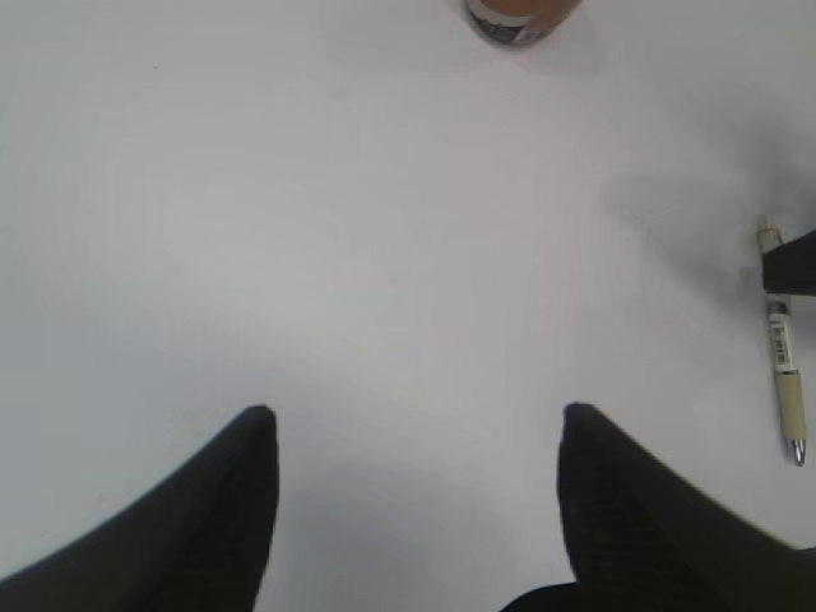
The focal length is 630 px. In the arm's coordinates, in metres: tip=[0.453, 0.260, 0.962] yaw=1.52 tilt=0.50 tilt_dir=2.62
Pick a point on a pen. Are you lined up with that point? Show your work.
Pen: at (778, 305)
Going straight down, the gripper lands at: (319, 378)
Gap right in the image ≈ 0.255 m
Gap up in the image ≈ 0.041 m
Image right, in the arm's axes = (cos(yaw), sin(yaw)) = (cos(1.52), sin(1.52)) = (0.051, 0.999)
Image up, in the arm's axes = (-sin(yaw), cos(yaw)) = (-0.999, 0.051)
Move = gap right * image right + gap up * image up = 0.255 * (0.051, 0.999) + 0.041 * (-0.999, 0.051) = (-0.028, 0.257) m
Goal = tip + move = (0.453, 0.260) + (-0.028, 0.257) = (0.425, 0.517) m
Length of the move = sqrt((-0.028)^2 + 0.257^2) = 0.259 m
Lined up (within 0.02 m)? 0.259 >= 0.02, so no
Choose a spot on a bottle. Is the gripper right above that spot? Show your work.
Bottle: at (511, 22)
Going straight down, the gripper lands at: (319, 378)
Gap right in the image ≈ 0.088 m
Gap up in the image ≈ 0.177 m
Image right, in the arm's axes = (cos(yaw), sin(yaw)) = (cos(1.52), sin(1.52)) = (0.051, 0.999)
Image up, in the arm's axes = (-sin(yaw), cos(yaw)) = (-0.999, 0.051)
Move = gap right * image right + gap up * image up = 0.088 * (0.051, 0.999) + 0.177 * (-0.999, 0.051) = (-0.172, 0.097) m
Goal = tip + move = (0.453, 0.260) + (-0.172, 0.097) = (0.281, 0.357) m
Length of the move = sqrt((-0.172)^2 + 0.097^2) = 0.197 m
Lined up (within 0.02 m)? 0.197 >= 0.02, so no
